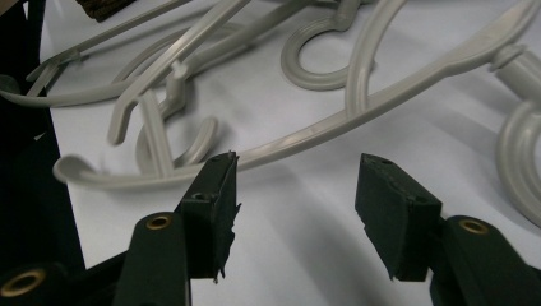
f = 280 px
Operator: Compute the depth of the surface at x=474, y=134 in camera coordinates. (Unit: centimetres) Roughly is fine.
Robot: It's 13 cm away.
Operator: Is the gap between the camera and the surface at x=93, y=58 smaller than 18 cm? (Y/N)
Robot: N
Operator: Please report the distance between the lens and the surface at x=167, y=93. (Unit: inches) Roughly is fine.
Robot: Roughly 8 in.
